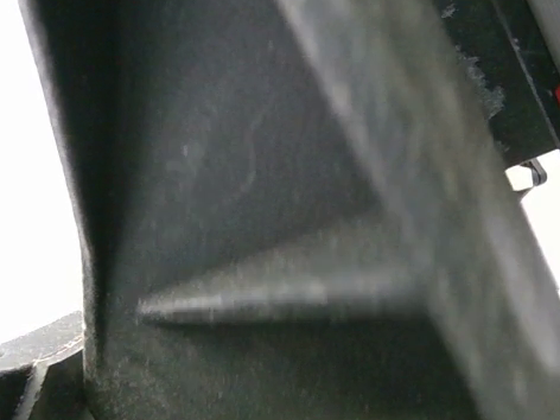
Of the point at (207, 42) and the point at (4, 351), which lies nearer to the camera?
a: the point at (4, 351)
b: the point at (207, 42)
b
From the camera, how far is the point at (163, 140)?
a: 9.6 centimeters
b: 5.9 centimeters
b
The point at (4, 351) to the point at (163, 140), how far?
a: 9.4 centimeters
b: 5.5 centimeters
c: 16.1 centimeters
d: 3.2 centimeters
b
